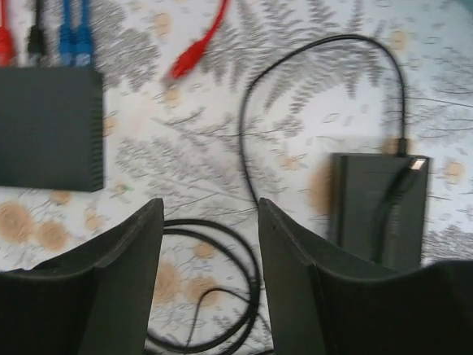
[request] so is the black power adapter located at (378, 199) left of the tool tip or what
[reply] nope
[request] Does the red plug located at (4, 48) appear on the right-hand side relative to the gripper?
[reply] nope
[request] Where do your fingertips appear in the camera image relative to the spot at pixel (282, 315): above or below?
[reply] The fingertips appear above the spot at pixel (282, 315) in the camera image.
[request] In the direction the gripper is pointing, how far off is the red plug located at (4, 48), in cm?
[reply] Around 16.2 cm to go.
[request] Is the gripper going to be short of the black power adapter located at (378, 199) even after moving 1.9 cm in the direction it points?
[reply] yep
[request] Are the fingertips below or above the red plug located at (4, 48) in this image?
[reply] The fingertips appear below the red plug located at (4, 48) in the image.
